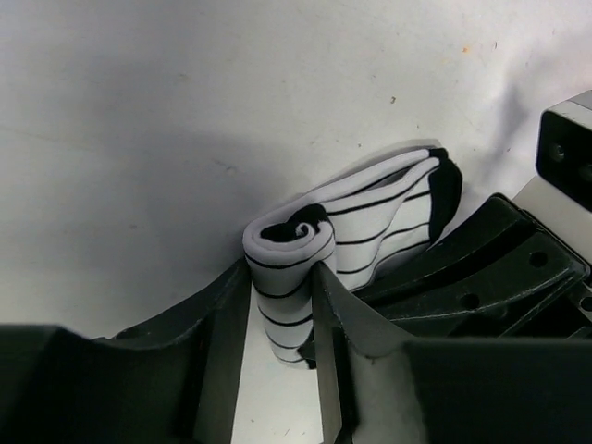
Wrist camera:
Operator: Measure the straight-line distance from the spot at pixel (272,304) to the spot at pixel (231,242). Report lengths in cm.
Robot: 3.1
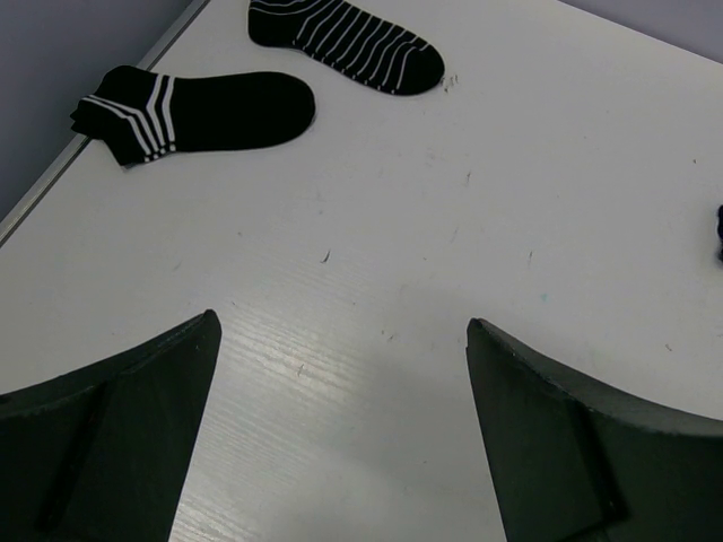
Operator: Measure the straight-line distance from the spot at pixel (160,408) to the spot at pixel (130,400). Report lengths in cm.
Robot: 1.5
